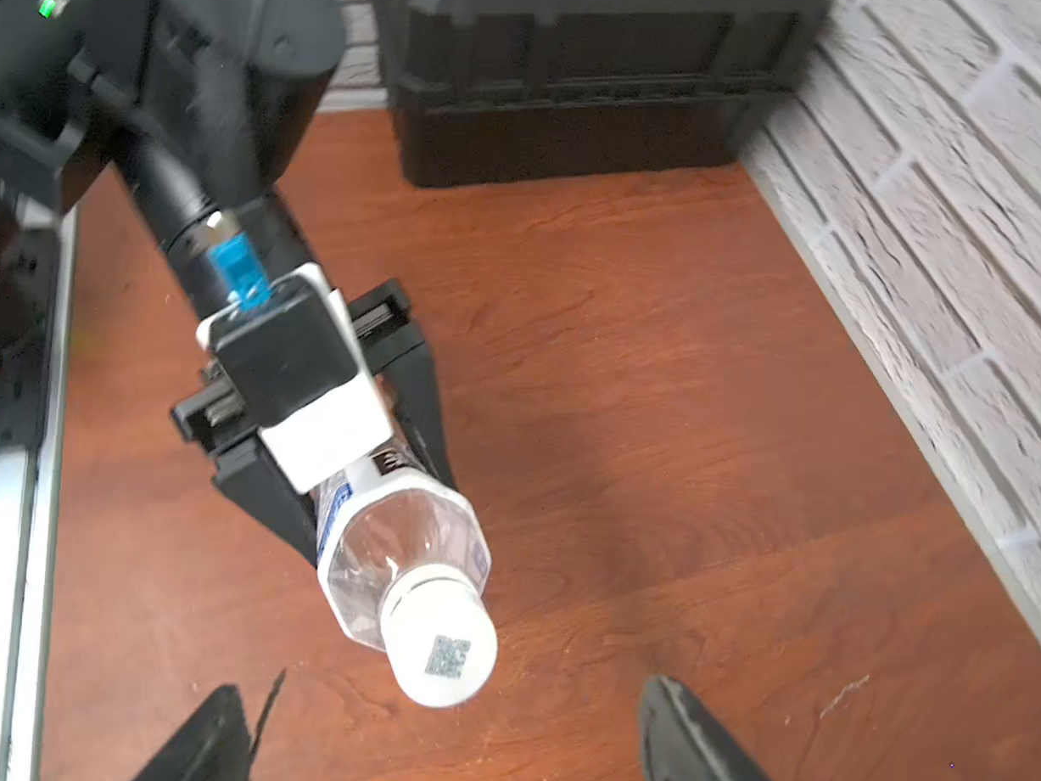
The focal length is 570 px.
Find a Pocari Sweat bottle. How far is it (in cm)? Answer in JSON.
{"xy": [403, 555], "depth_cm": 16.8}
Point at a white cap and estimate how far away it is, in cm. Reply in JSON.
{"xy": [437, 626], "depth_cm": 15.1}
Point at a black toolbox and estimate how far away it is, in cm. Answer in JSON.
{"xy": [601, 28], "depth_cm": 47.9}
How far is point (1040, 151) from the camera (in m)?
0.42
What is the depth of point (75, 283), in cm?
47.6
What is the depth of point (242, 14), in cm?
15.7
